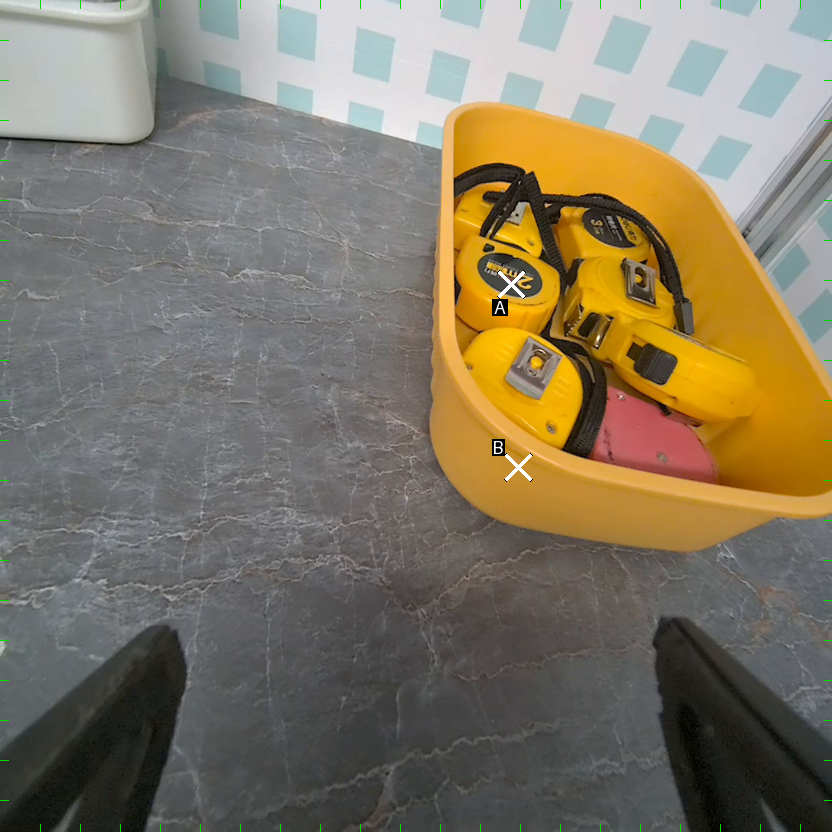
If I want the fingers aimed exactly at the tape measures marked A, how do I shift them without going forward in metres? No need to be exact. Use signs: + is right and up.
0.05, 0.02
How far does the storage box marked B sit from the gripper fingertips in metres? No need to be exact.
0.08
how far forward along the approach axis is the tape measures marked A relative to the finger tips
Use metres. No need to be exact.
0.19
